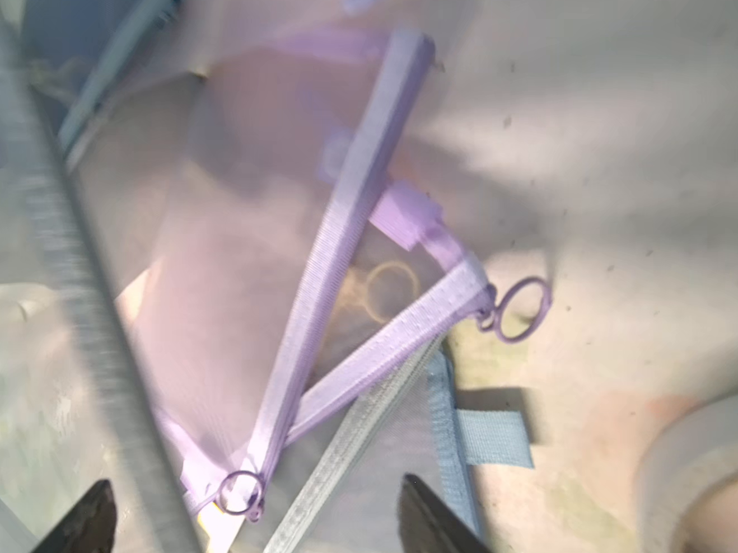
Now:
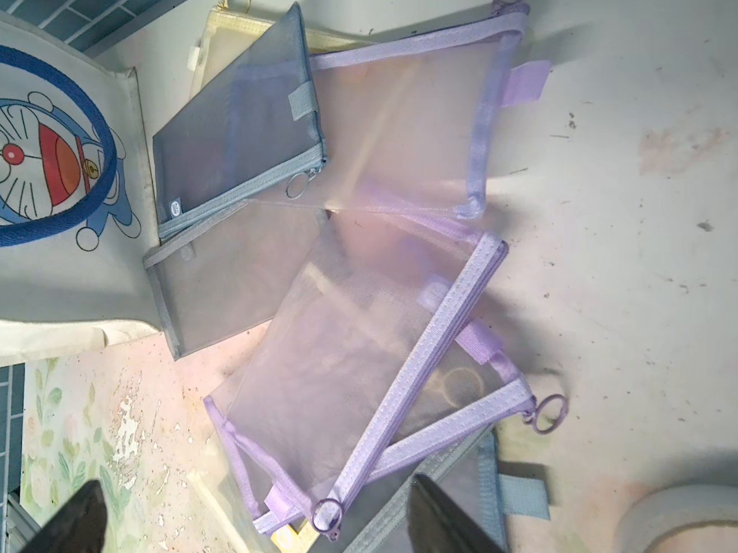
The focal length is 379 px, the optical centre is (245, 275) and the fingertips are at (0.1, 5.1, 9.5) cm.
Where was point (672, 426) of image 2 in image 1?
[726, 297]
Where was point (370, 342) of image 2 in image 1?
[265, 251]
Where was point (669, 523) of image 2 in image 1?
[729, 462]
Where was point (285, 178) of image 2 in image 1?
[138, 44]
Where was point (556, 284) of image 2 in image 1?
[520, 100]
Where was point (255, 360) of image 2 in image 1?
[148, 305]
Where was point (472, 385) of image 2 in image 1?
[403, 287]
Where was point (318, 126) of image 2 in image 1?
out of view
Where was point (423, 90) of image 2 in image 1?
out of view
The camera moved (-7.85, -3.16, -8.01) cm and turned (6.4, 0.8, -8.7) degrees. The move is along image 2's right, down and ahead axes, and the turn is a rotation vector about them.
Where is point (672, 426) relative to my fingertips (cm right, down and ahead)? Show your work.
Same point in image 1: (726, 297)
Lens distortion: small
Corrected for the turn = (726, 297) rotated by (-6.4, -0.8, 8.7) degrees = (711, 412)
Parallax in x = 711 − 672 = 39 px
Pixels from centre = 711 − 245 = 466 px
Depth = (focal length × move right − pixels from centre × move ahead) ÷ parallax = (379 × (-7.85) − 466 × (-8.01)) ÷ 39 = (-2975.15 − (-3732.66)) ÷ 39 = 757.51 ÷ 39 = 19.4 cm
Right of the camera ≈ 21.9 cm
Down from the camera ≈ 7.3 cm
Offset = (right, down, depth) − fingertips = (21.9, 7.3, 19.4) − (0.1, 5.1, 9.5) = (21.8, 2.2, 9.9) cm
If I closed now, would that point be between the fingertips? no
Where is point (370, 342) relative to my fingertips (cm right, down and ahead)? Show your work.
Same point in image 1: (265, 251)
Lens distortion: small
Corrected for the turn = (265, 251) rotated by (-6.4, -0.8, 8.7) degrees = (260, 296)
Parallax in x = 260 − 370 = -110 px
Pixels from centre = 260 − 245 = 15 px
Depth = (focal length × move right − pixels from centre × move ahead) ÷ parallax = (379 × (-7.85) − 15 × (-8.01)) ÷ (-110) = (-2975.15 − (-120.15)) ÷ (-110) = -2855 ÷ (-110) = 26.0 cm
Right of the camera ≈ 8.5 cm
Down from the camera ≈ 4.3 cm
Offset = (right, down, depth) − fingertips = (8.5, 4.3, 26.0) − (0.1, 5.1, 9.5) = (8.4, -0.8, 16.5) cm
If I closed now, would that point be between the fingertips? no
